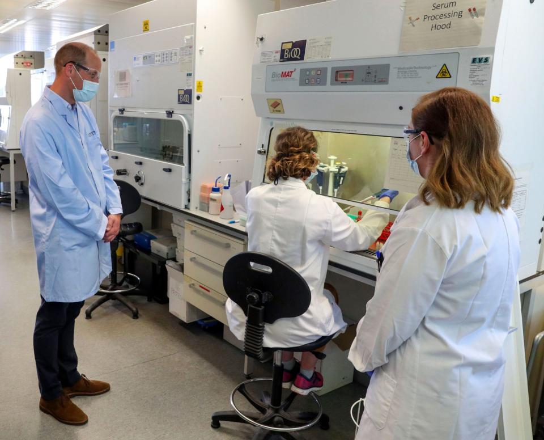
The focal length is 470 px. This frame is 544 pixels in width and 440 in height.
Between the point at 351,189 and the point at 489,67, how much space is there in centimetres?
84

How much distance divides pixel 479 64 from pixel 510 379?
1.06 metres

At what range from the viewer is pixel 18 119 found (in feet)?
20.4

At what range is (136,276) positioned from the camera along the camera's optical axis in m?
3.50

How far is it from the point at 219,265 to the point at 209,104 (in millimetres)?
977

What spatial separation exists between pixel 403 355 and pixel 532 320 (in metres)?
1.22

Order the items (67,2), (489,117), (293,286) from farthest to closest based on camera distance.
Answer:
(67,2)
(293,286)
(489,117)

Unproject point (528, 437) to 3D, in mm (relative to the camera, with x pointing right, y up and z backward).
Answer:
(913, -774, -1691)

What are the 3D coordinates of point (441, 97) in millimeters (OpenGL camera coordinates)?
(397, 287, -1111)

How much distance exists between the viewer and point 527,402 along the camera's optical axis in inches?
66.8

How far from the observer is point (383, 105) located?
6.22ft

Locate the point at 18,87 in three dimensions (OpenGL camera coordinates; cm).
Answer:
(-329, 173, -618)

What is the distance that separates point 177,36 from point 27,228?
3.60 m

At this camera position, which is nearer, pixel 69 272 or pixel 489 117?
pixel 489 117

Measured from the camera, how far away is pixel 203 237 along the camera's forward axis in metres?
2.77

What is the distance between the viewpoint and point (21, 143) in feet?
6.57

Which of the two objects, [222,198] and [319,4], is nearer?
[319,4]

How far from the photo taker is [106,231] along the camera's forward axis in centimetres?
216

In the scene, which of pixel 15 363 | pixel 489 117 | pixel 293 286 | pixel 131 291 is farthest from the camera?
pixel 131 291

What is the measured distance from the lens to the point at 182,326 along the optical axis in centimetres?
320

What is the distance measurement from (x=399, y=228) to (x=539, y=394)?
1.50 metres

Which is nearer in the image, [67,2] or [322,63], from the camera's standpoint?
[322,63]

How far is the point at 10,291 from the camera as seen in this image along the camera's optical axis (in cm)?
364
